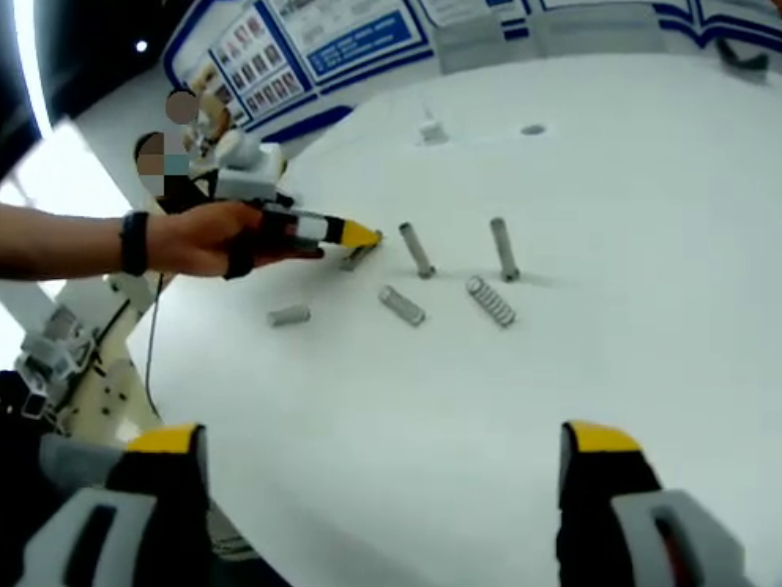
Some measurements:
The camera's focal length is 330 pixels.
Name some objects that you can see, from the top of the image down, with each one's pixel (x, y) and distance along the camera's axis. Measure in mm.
blue and white poster: [253, 60]; 2589 mm
small white plastic part: [432, 131]; 503 mm
black wristband: [134, 228]; 235 mm
metal rod: [357, 256]; 369 mm
black wristband: [242, 257]; 309 mm
metal rod: [426, 270]; 303 mm
metal rod: [510, 270]; 255 mm
metal spring: [491, 302]; 247 mm
metal spring: [410, 313]; 273 mm

